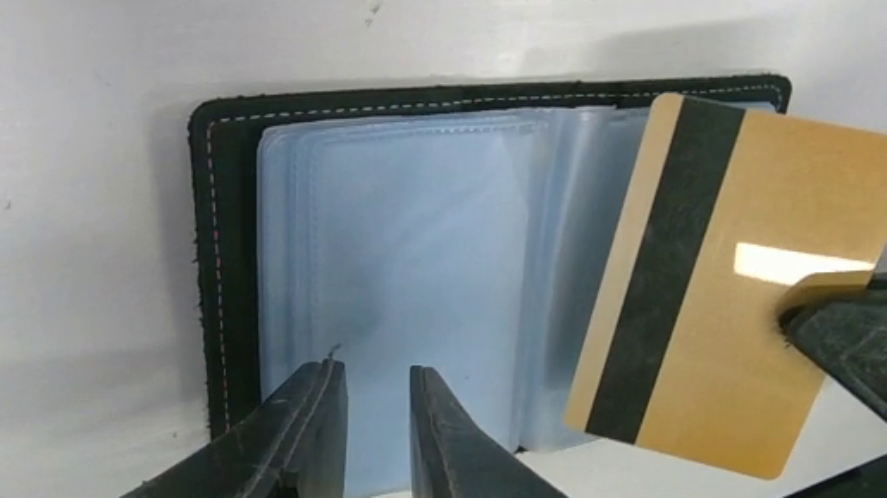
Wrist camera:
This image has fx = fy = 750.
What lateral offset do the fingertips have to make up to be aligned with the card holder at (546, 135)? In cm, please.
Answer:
right by 3.9 cm
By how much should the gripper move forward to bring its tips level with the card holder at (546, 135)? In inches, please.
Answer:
2.3 in
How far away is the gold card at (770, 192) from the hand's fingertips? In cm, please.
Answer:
9.2 cm
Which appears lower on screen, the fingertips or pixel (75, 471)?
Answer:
pixel (75, 471)
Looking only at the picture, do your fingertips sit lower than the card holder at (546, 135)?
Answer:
yes
